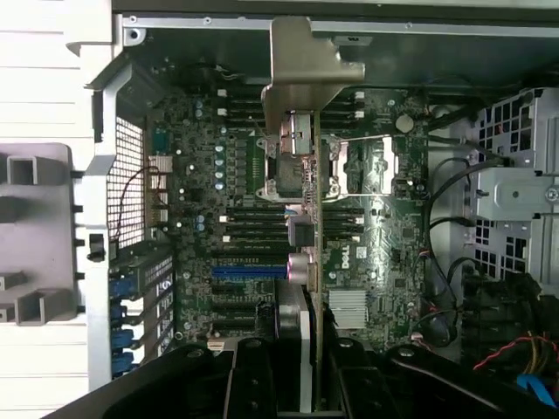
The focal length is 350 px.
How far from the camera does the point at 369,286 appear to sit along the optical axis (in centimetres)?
39.3

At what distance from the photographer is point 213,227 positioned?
38.5 centimetres

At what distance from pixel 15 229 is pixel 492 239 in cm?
53.8

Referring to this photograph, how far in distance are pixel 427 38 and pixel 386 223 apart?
200 millimetres

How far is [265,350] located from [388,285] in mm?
321

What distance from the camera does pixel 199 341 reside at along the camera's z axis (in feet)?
1.284

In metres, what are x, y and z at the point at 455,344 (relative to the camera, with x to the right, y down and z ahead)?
(0.201, 0.149, 0.387)

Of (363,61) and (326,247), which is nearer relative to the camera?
(363,61)

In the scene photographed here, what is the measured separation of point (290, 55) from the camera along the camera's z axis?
97 mm

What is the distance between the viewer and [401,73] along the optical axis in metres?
0.340

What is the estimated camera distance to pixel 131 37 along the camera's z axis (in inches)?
9.09

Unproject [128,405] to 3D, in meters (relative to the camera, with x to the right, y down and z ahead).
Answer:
(-0.034, 0.044, 0.077)

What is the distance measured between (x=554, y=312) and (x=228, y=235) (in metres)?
0.320

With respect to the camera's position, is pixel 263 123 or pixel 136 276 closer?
pixel 136 276

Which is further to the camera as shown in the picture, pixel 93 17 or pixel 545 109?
pixel 545 109

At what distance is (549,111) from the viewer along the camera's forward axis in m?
0.308

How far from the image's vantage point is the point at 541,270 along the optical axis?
316 mm

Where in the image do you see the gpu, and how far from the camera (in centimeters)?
(317, 262), 12.9 centimeters
